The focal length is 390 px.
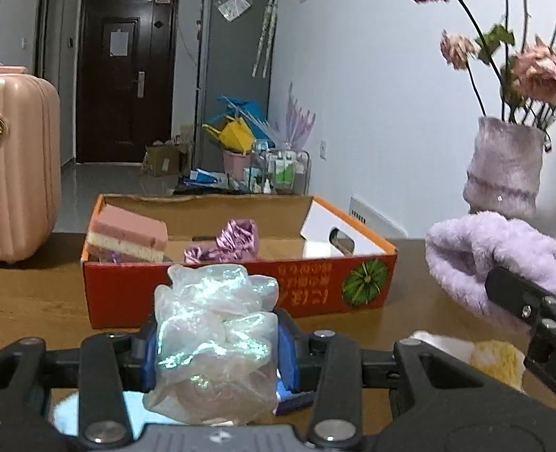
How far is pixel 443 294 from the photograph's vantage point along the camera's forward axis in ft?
1.639

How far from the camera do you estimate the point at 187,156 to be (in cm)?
409.1

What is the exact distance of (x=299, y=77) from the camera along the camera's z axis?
7.426ft

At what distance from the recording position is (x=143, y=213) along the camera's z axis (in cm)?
53.5

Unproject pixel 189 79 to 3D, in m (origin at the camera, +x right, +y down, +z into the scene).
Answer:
(-1.015, -1.757, 4.384)

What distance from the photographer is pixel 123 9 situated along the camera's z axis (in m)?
3.846

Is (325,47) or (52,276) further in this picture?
(325,47)

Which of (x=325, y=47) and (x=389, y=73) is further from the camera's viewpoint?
(x=325, y=47)

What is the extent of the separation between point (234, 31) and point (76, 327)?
2864 mm

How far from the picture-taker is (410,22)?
1144 mm

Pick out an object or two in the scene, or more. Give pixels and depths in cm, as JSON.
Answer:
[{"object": "red box", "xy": [123, 295], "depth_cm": 33.1}, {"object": "iridescent scrunchie", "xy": [216, 336], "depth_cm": 12.2}]

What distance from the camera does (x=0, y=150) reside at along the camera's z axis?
0.356 metres

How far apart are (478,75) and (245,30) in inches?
90.17

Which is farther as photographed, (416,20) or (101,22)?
(101,22)

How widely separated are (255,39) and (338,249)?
2689 mm

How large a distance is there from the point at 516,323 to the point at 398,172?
1.175 m

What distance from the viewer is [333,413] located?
6.8 cm

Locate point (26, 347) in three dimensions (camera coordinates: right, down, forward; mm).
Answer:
(-62, 31, 81)
